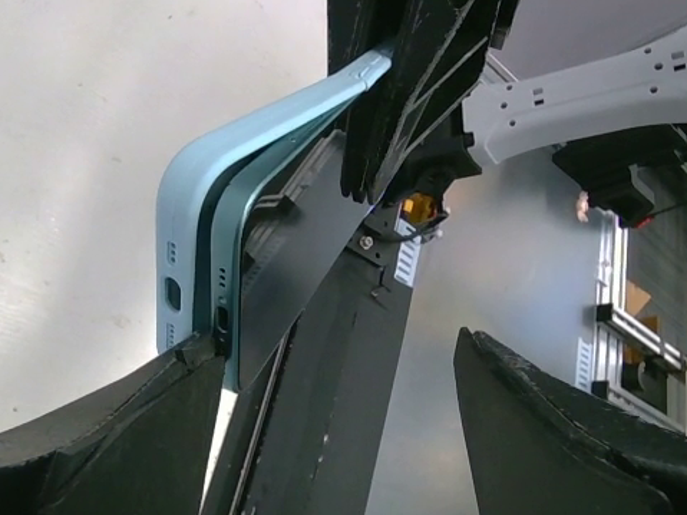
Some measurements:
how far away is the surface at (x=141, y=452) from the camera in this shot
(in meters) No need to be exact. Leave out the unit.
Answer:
0.09
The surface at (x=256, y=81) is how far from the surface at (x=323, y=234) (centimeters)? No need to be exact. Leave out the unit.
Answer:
41
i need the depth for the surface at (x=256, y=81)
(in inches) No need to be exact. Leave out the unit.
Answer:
23
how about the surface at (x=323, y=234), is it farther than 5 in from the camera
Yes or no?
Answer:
yes
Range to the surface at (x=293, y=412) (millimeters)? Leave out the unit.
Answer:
511
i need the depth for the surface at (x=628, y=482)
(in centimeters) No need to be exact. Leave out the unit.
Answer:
6
